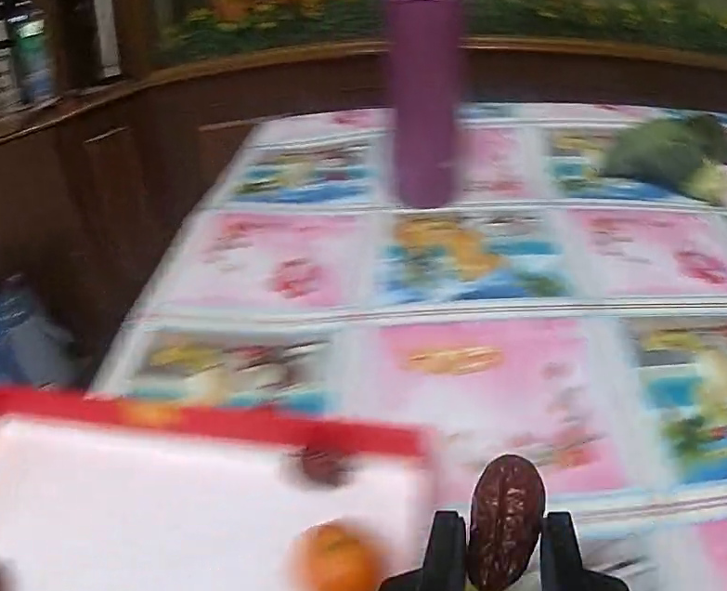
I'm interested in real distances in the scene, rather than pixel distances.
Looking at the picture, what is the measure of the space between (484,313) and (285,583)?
0.652 ft

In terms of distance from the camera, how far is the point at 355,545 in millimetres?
189

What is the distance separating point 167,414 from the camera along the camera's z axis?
25.7 cm

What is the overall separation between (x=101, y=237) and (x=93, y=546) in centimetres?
134.9

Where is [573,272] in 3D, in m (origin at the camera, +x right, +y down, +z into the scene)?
(0.139, -0.017, 0.365)

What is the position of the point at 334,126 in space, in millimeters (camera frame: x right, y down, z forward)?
(-37, -183, 609)

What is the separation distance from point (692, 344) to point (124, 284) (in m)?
1.486

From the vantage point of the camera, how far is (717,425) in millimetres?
243

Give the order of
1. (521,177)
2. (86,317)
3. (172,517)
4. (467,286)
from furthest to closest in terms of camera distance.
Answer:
(86,317)
(521,177)
(467,286)
(172,517)

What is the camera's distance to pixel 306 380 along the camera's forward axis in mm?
311

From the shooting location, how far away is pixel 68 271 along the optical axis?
1.441 m

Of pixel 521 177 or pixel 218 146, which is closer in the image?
pixel 521 177

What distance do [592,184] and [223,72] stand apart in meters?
1.044

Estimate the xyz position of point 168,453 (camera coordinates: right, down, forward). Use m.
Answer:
(-0.098, 0.072, 0.263)

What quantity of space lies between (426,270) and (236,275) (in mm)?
134

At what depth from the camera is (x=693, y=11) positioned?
43.90 inches

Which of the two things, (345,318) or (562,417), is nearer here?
(562,417)

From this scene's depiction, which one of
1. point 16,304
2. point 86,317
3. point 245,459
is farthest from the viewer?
point 86,317

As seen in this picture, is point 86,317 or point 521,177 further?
point 86,317

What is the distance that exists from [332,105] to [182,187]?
46.1 centimetres

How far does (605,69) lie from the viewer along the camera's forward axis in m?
1.146

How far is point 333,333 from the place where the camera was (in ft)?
1.122

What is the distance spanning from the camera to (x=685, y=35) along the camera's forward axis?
1.128 metres
